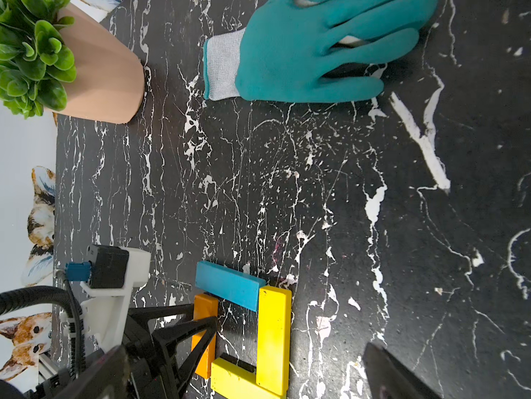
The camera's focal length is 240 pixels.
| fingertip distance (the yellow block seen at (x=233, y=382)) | 0.21 metres |
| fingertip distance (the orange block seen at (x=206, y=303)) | 0.20 metres |
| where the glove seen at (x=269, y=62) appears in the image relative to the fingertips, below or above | above |
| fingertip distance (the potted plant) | 0.33 metres |
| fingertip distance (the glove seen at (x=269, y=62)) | 0.24 metres |
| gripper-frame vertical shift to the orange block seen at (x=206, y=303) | 0.12 metres down |
